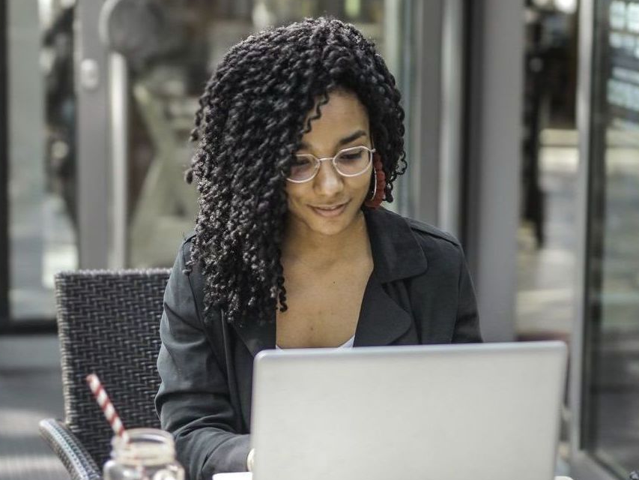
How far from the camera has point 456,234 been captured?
539 cm

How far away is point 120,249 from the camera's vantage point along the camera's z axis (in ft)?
18.6

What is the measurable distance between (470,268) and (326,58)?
2894mm

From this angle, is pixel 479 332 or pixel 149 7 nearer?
pixel 479 332

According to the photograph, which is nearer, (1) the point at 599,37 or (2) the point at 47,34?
(1) the point at 599,37

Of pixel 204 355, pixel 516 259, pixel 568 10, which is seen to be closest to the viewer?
pixel 204 355

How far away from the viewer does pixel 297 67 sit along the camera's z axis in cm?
253

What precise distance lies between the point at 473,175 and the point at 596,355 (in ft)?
4.01

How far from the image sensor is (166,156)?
5.66 metres

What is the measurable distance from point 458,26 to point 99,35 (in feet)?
3.91

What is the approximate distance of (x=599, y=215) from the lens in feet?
14.0

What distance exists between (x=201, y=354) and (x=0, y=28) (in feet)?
10.6

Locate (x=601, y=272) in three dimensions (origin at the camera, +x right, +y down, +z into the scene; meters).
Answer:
(0.72, 0.08, 4.29)

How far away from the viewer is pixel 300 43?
258 centimetres

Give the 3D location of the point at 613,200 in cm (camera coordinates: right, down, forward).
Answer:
(75, -10, 422)

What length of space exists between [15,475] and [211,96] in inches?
90.6

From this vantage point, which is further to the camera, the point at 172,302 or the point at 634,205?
the point at 634,205

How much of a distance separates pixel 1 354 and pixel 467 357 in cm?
407

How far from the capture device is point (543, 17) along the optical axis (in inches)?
320

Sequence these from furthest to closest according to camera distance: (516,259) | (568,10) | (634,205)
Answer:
(568,10) > (516,259) > (634,205)

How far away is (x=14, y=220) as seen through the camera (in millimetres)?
5737

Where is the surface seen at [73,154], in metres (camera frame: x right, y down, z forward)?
(-0.85, -0.30, 5.70)

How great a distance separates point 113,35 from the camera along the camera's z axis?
17.8ft
